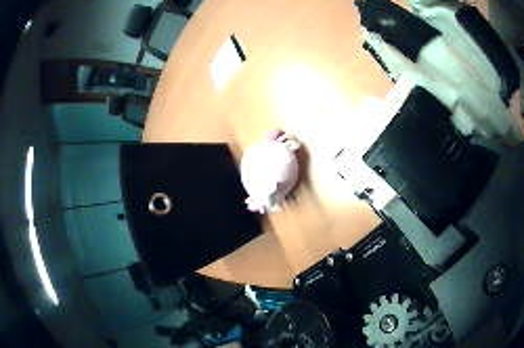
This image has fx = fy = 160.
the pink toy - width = 10.5 centimetres
